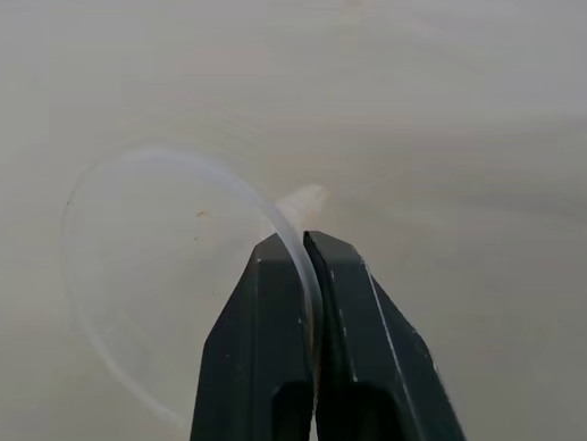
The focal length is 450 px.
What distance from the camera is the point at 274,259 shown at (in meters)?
0.074

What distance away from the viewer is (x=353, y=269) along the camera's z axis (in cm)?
7.4

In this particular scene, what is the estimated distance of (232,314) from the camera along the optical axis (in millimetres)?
67

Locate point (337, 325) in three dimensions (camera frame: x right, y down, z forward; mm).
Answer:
(6, 15, 65)

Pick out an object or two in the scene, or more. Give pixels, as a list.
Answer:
- funnel [169, 275]

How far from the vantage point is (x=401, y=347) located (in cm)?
6.4

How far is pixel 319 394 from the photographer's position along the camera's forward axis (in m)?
0.067

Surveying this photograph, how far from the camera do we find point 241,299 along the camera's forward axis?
68 mm

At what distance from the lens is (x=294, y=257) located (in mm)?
76

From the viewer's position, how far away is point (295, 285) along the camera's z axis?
6.9cm
